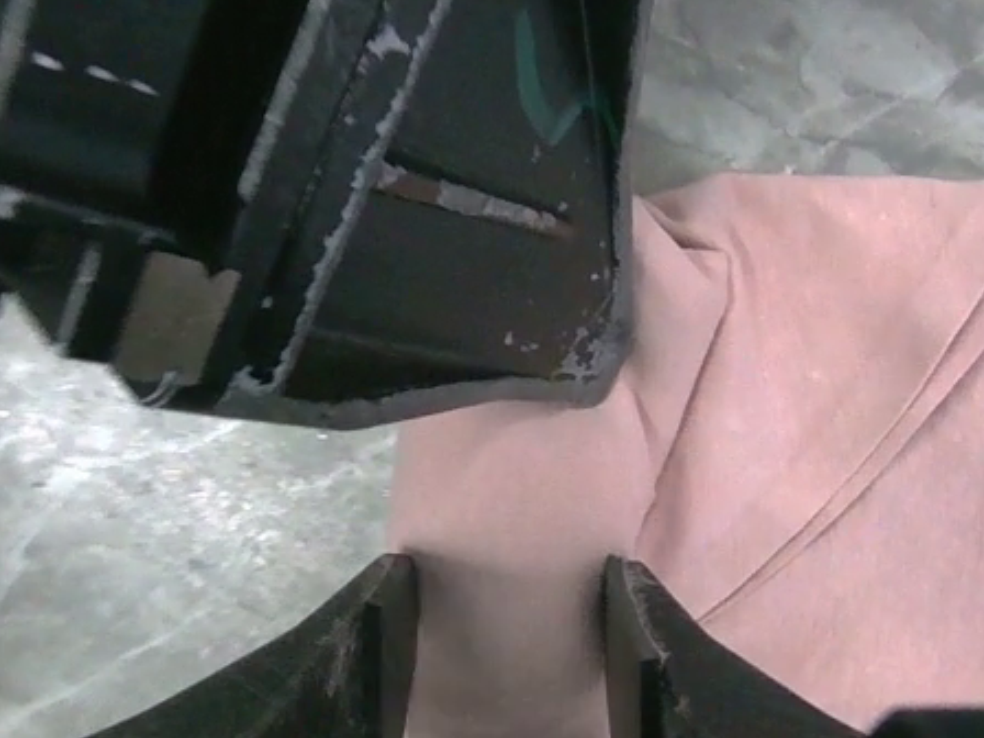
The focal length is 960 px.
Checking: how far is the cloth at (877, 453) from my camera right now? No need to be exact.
159 mm
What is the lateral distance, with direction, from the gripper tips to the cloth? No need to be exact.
60 mm right
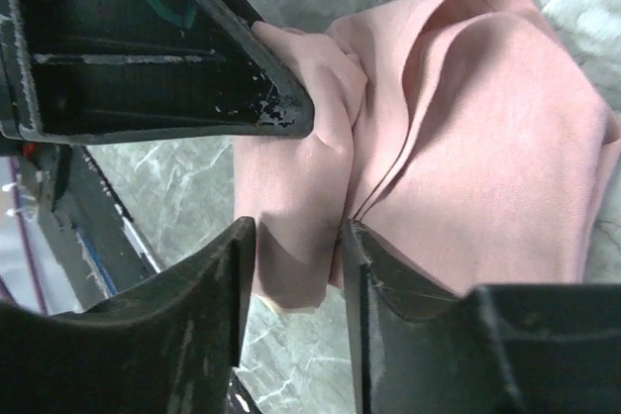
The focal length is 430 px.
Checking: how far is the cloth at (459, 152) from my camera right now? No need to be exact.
123 mm
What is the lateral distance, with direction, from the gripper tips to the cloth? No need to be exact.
46 mm right
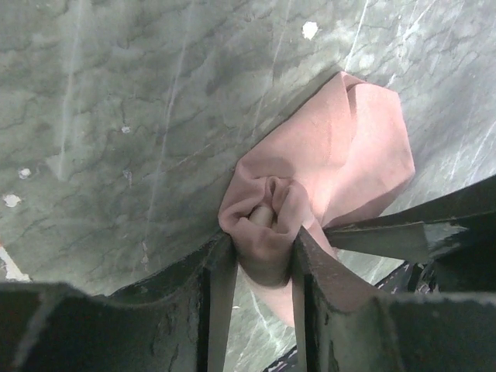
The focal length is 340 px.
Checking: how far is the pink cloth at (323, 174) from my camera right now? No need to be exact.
161 mm
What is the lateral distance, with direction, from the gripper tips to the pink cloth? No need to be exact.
29 mm right
